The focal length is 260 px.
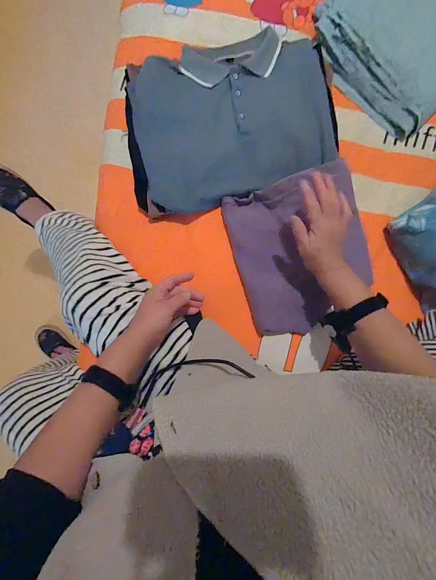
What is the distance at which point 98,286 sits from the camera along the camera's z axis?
0.440m

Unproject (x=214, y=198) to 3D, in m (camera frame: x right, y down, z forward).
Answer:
(-0.008, -0.179, 0.520)

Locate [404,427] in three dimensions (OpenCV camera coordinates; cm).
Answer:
(12.3, 9.1, 17.5)

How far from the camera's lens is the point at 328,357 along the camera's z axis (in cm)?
52.2

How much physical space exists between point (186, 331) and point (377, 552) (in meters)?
0.342

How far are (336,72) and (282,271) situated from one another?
0.471 metres

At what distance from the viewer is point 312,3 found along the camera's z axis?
57.9 cm

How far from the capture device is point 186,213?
0.528 m

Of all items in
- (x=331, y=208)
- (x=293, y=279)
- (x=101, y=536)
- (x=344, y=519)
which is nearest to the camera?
(x=344, y=519)

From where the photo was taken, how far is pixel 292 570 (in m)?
0.147

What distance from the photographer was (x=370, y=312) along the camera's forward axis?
38.9 centimetres

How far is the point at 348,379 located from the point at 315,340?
0.312 m

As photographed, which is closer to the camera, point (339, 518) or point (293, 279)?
point (339, 518)

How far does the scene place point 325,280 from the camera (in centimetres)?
42.6

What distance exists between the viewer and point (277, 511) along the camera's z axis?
0.172m

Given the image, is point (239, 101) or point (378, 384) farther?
point (239, 101)

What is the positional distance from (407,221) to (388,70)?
316 mm

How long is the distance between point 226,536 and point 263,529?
0.99 inches

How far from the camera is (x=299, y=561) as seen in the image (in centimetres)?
14.9

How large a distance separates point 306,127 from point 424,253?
33.9 centimetres

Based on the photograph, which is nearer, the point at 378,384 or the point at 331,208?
the point at 378,384

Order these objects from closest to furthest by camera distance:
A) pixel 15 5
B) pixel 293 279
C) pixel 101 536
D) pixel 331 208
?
pixel 101 536 → pixel 331 208 → pixel 293 279 → pixel 15 5

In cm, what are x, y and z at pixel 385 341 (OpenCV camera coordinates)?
(23.7, 7.4, 37.6)
